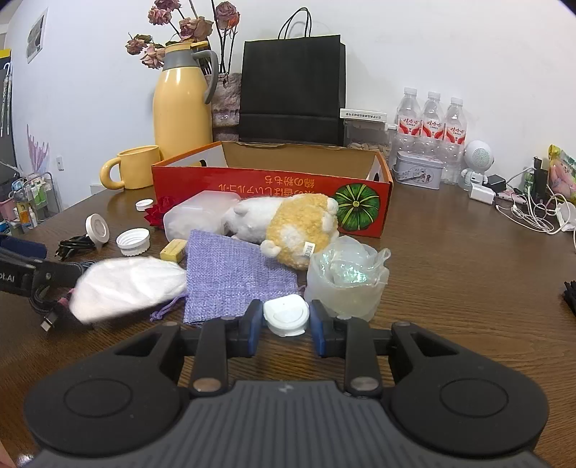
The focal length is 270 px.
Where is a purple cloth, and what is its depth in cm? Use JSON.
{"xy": [229, 272], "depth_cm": 21.4}
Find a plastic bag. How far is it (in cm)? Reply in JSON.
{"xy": [349, 275], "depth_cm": 16.5}
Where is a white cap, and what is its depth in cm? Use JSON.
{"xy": [287, 314], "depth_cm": 13.9}
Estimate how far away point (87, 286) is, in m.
0.16
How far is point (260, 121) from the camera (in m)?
0.61
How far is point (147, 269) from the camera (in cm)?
20.7
